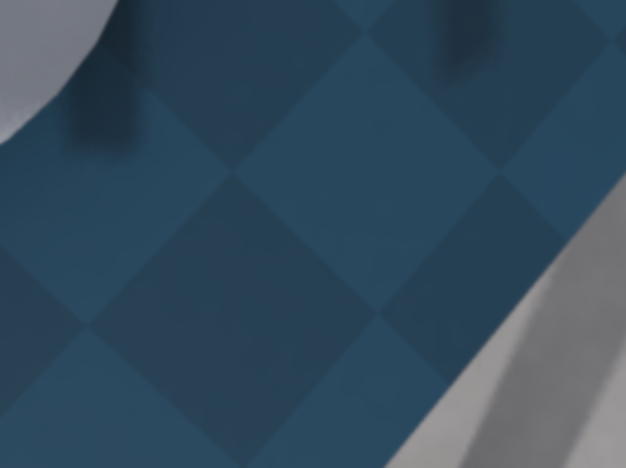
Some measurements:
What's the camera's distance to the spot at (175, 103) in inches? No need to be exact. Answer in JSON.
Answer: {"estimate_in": 10}
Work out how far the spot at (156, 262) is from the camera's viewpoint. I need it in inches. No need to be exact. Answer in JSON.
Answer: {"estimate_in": 9}
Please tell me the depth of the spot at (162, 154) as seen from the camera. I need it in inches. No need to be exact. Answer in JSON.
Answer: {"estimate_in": 10}
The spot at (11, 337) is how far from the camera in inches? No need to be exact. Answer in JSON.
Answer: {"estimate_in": 9}
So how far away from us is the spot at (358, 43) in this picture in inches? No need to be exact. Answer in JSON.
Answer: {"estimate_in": 10}
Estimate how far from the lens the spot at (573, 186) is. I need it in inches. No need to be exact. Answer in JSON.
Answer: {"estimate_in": 11}
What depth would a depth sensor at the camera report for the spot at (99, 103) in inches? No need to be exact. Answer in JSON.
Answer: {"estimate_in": 9}
